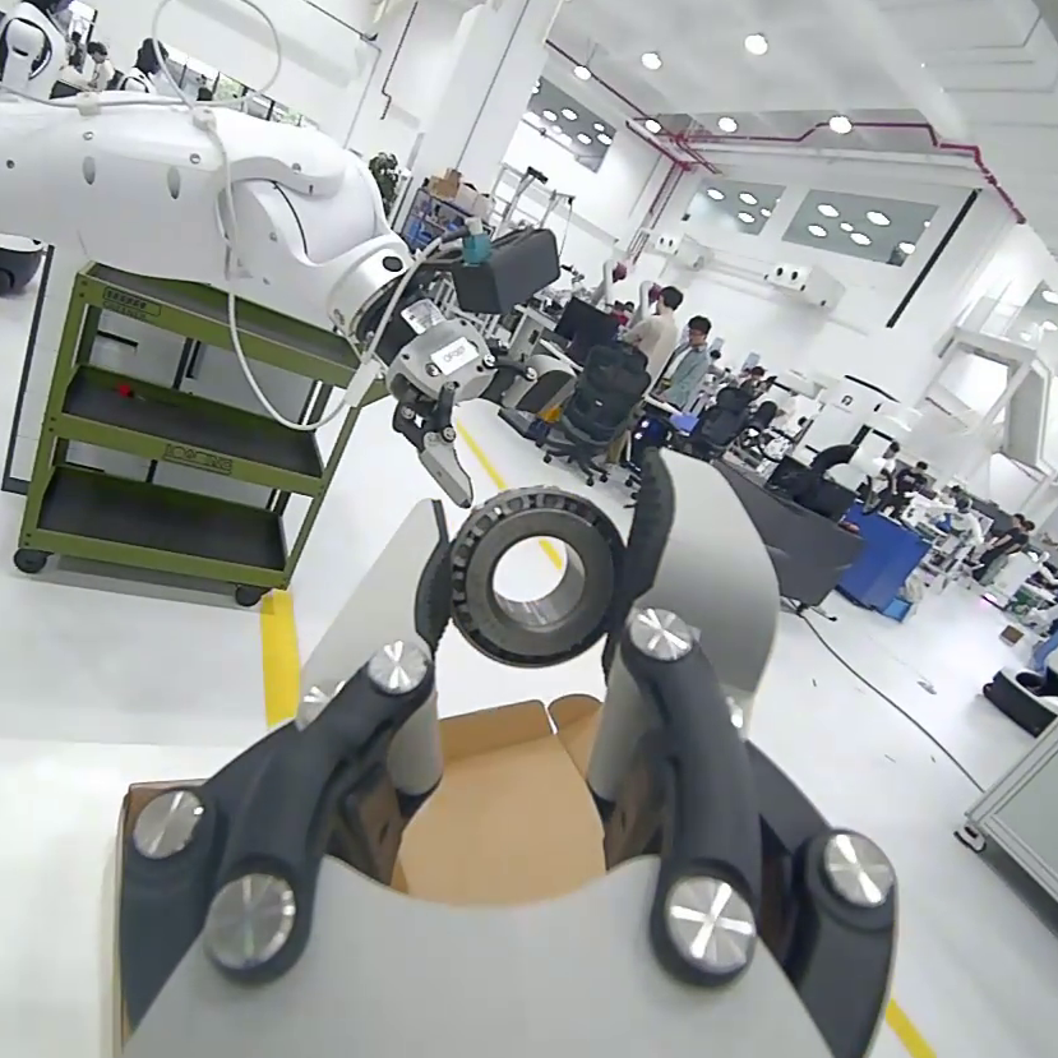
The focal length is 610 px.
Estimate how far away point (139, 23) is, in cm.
490.9
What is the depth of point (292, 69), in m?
5.535
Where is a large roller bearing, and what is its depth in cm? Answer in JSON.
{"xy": [536, 633], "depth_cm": 12.9}
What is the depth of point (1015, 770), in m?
1.908
